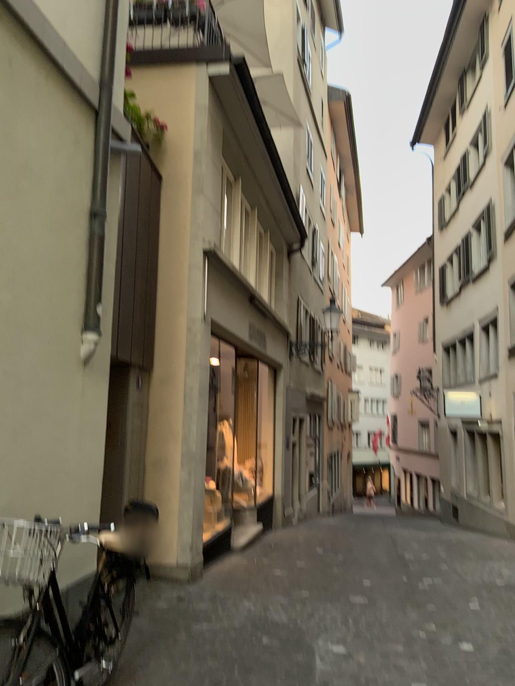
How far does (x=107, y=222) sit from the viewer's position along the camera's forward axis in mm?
4074

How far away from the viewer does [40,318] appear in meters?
3.31

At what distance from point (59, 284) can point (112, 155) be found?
113 centimetres

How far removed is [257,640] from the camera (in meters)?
4.42

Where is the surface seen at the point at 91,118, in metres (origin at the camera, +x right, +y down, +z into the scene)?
(-1.16, -1.55, 3.99)

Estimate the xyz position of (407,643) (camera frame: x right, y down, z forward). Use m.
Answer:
(1.17, 2.37, 4.51)

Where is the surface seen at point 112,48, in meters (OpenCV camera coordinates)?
(-1.04, -2.09, 4.09)

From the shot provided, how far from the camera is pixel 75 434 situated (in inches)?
146

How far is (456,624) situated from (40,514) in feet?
11.8

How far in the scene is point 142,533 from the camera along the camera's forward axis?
3.94 m

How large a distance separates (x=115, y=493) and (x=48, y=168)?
2.33m

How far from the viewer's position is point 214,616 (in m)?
4.80

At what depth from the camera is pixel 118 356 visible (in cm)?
426

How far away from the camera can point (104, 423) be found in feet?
13.6

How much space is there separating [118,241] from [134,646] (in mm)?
2947

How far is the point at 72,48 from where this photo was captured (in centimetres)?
372
